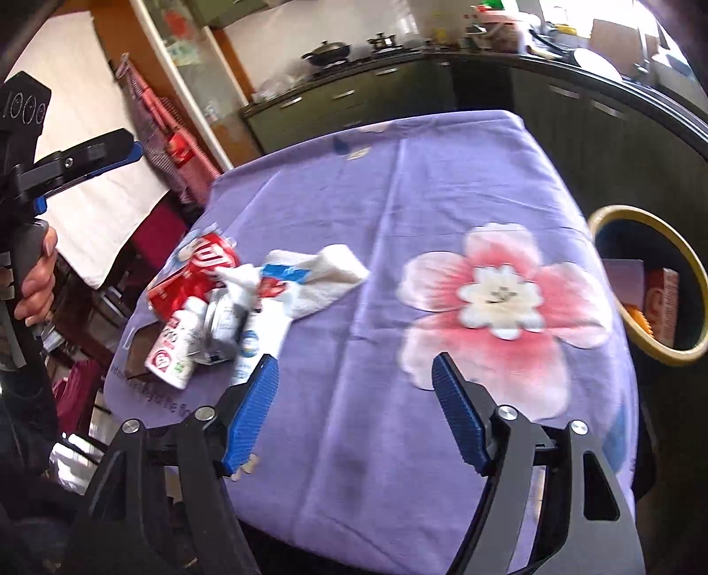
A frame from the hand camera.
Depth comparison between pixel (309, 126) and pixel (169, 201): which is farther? I think pixel (309, 126).
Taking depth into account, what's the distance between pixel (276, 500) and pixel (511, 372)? Around 0.168m, point to point.
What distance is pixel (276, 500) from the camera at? It's about 0.132m away.
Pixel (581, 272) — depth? Estimated at 0.155m.
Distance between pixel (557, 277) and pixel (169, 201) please ~1.612m
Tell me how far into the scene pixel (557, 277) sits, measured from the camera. Close to 0.162m.
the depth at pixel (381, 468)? About 0.131m.
